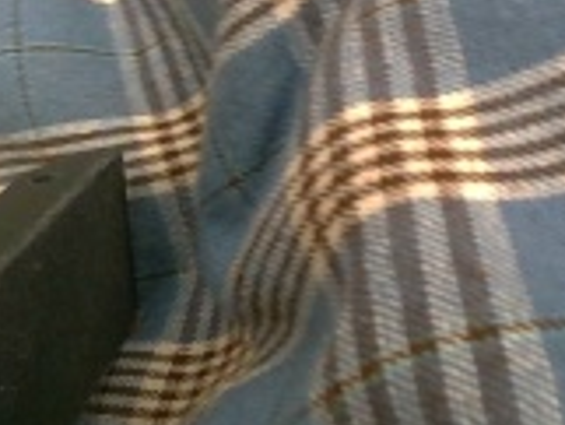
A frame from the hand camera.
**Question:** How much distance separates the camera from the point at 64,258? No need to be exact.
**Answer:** around 82mm

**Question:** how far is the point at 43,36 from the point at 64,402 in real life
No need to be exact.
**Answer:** around 46mm

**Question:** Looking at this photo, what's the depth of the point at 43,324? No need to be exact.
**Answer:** around 79mm

